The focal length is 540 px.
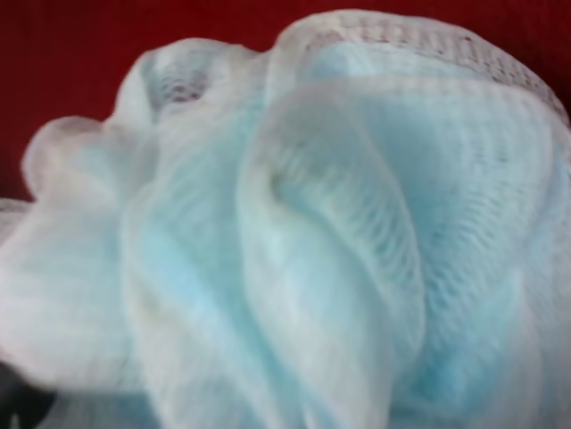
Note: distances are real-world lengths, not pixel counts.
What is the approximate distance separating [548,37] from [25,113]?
0.517 ft

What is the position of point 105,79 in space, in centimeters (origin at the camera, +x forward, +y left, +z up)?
(16.4, 5.4, 4.0)

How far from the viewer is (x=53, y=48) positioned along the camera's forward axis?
0.164 metres

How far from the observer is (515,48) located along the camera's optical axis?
0.160m

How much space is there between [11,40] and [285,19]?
0.273 ft

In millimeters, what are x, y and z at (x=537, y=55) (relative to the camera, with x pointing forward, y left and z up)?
(161, -73, 47)

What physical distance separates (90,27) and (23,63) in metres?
0.025

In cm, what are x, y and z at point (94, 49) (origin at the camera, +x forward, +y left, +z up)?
(16.2, 5.7, 4.9)

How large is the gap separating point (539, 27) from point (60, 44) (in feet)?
0.461

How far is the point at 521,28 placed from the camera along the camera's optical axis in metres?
0.158

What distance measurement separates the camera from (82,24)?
0.161 meters

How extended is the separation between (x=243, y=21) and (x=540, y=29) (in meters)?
0.086

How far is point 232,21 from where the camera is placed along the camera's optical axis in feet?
0.520

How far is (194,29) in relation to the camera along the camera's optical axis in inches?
6.24

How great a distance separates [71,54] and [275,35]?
2.40 inches

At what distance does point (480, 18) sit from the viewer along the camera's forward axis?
15.8 cm

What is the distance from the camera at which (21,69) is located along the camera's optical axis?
0.548ft

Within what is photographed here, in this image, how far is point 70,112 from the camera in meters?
0.166
